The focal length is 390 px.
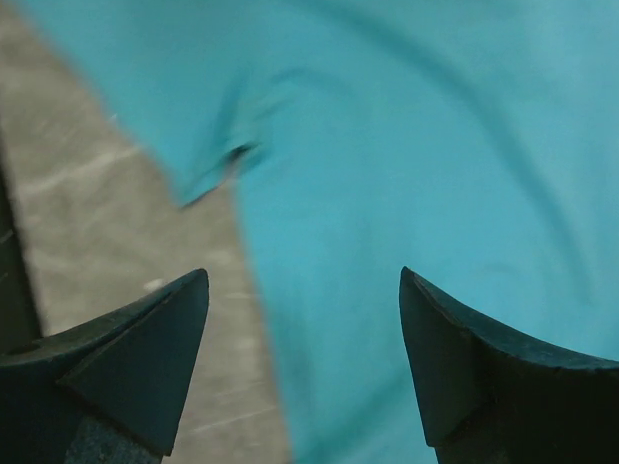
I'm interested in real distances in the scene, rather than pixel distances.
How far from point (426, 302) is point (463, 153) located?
21.2 centimetres

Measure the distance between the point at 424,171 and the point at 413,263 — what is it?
6.9 centimetres

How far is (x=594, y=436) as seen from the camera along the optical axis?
0.05 metres

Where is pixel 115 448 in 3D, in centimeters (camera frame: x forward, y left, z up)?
(8.3, 4.1, -4.6)

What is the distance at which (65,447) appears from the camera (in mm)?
69

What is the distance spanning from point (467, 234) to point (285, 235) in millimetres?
140

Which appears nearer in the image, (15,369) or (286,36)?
(15,369)

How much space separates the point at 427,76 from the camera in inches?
10.90

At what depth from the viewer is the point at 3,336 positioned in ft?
0.83

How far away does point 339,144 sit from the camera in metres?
0.27

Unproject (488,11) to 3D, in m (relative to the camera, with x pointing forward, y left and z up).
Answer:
(0.278, -0.129, 0.159)

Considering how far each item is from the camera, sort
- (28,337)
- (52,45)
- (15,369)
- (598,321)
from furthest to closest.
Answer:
(598,321), (28,337), (52,45), (15,369)

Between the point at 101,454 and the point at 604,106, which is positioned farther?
the point at 604,106

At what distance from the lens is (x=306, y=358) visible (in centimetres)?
29.3

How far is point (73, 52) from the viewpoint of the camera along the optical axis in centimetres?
23.9

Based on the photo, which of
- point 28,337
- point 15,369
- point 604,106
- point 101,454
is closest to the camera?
point 15,369

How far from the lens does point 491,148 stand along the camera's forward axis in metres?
0.29

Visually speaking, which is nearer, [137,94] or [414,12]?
[137,94]

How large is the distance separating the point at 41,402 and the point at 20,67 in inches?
9.92

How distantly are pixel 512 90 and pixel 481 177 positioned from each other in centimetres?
6.8

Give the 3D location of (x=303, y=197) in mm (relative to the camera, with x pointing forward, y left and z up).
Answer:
(275, 4, 24)

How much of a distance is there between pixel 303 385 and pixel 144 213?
0.17 meters

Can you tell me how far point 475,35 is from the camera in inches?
10.97
